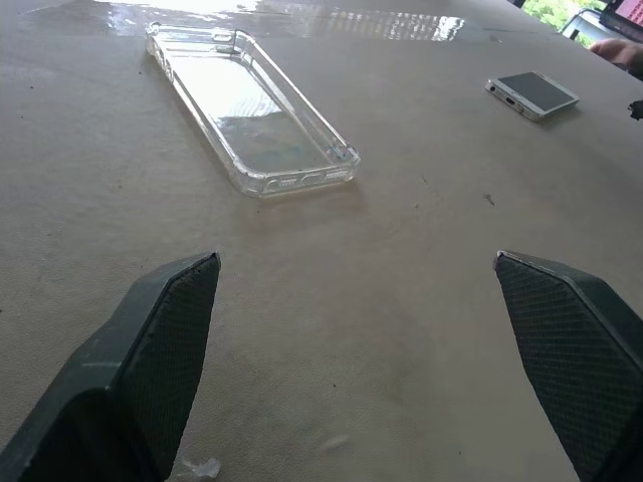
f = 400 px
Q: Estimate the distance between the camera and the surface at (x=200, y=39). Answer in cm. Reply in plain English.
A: From where the picture was taken, the surface at (x=200, y=39) is about 23 cm away.
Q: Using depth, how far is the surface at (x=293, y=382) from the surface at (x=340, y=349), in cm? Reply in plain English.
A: Measured point to point, the surface at (x=293, y=382) and the surface at (x=340, y=349) are 2 cm apart.
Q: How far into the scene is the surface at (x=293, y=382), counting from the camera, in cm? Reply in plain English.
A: From where the picture was taken, the surface at (x=293, y=382) is about 12 cm away.
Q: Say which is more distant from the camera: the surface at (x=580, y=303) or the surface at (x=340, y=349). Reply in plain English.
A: Out of the surface at (x=580, y=303) and the surface at (x=340, y=349), the one further from the camera is the surface at (x=340, y=349).
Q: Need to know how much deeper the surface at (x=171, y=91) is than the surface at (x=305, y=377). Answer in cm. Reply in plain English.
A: How much farther the surface at (x=171, y=91) is than the surface at (x=305, y=377) from the camera: 7 cm.
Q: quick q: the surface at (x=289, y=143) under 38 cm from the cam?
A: Yes.
